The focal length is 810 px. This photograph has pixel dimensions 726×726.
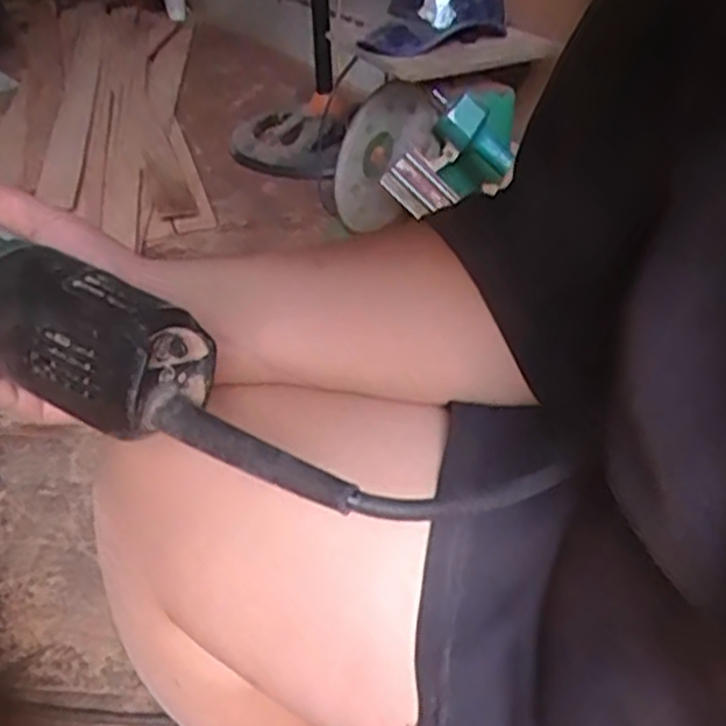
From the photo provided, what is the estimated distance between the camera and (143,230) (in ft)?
5.29

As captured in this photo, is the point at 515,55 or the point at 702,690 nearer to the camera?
the point at 702,690

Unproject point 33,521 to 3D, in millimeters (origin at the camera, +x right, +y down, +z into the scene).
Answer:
(-410, 198, 993)

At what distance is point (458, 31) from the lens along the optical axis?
4.734 feet

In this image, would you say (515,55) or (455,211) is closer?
(455,211)

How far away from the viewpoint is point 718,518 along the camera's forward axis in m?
0.24

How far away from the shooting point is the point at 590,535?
0.37 m

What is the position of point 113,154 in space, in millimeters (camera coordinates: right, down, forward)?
(-578, -484, 1865)

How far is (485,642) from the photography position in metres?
0.40

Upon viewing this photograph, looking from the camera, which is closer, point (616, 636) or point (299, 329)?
point (616, 636)

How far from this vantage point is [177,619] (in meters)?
0.45

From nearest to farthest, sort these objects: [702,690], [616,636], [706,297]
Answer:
[706,297] → [702,690] → [616,636]

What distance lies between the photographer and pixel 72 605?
90.7 cm

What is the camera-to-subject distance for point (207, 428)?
13.07 inches

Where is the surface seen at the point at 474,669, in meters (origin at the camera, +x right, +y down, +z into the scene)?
(0.055, 0.153, 0.402)

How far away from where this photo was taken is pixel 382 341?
1.438 ft

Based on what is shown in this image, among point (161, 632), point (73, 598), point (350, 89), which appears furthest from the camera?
point (350, 89)

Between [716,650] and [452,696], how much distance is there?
0.535ft

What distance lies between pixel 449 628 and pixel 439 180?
1.05 meters

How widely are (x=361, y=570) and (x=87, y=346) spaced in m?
0.18

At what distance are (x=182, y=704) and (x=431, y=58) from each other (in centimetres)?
120.0

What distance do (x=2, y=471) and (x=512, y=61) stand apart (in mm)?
1119

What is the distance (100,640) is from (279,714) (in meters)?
0.44
